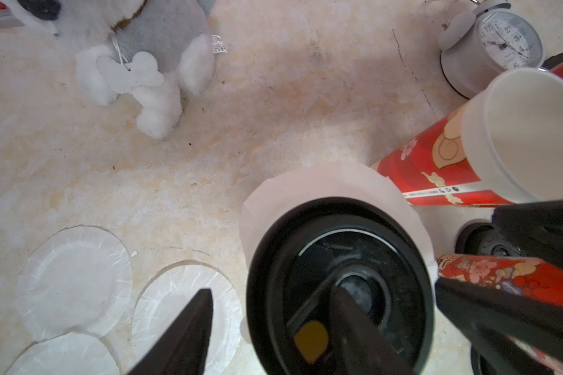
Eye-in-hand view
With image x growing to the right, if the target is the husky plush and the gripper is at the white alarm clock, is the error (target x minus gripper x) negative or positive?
negative
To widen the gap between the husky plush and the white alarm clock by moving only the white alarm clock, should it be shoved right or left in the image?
right
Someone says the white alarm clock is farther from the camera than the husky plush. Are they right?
yes
